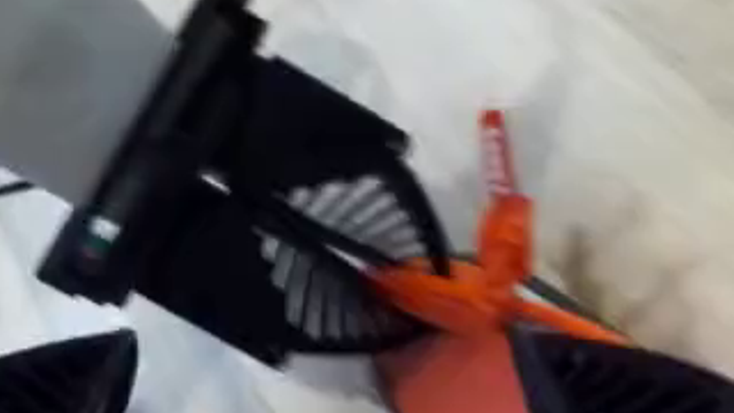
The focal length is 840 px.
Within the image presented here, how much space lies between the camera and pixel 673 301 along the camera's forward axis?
33.1cm

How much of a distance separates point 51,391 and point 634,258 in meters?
0.254

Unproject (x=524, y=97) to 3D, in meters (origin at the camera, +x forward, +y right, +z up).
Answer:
(0.390, 0.070, 0.049)

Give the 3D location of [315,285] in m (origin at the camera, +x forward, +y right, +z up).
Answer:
(0.275, -0.017, -0.026)

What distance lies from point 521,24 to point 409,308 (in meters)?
0.180

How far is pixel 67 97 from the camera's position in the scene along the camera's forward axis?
0.680 ft

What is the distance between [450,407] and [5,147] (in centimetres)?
17.3

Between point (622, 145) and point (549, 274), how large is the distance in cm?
6.3

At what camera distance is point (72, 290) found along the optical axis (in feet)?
0.764

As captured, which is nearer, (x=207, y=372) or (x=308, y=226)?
(x=308, y=226)

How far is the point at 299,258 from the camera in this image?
273 millimetres

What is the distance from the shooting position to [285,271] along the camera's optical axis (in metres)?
0.270

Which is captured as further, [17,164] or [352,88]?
[352,88]

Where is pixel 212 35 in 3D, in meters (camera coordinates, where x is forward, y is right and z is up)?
(0.243, -0.045, 0.049)

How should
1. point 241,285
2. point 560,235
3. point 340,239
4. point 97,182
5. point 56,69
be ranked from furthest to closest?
point 560,235 > point 340,239 > point 241,285 > point 97,182 > point 56,69

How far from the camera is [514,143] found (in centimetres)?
38.3

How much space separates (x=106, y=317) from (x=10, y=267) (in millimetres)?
85

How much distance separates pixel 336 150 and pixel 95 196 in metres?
0.074

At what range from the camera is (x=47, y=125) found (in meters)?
0.206

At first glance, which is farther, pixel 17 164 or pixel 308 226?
pixel 308 226

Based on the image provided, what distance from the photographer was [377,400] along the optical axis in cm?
36.1

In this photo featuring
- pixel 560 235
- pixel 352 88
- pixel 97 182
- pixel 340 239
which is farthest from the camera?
pixel 352 88

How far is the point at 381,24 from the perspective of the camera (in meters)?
0.438
